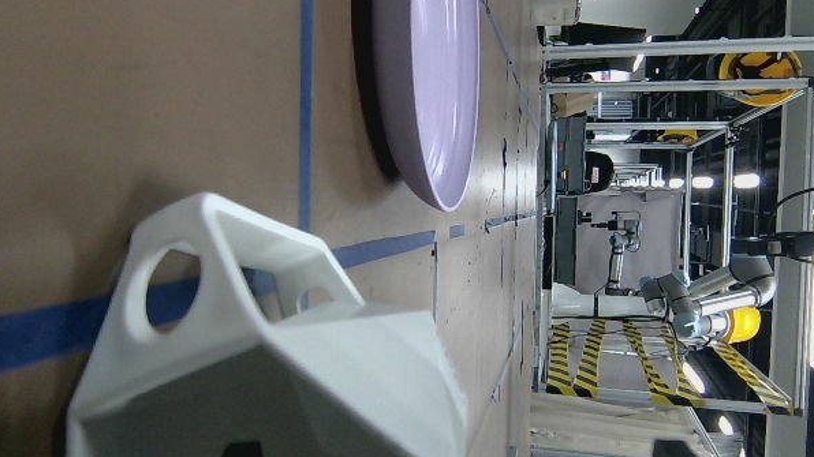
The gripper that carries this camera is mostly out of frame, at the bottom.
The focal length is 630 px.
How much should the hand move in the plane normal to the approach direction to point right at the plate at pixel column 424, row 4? left 0.4 cm, then up 16.7 cm
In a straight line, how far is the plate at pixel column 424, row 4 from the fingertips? 30.2 cm
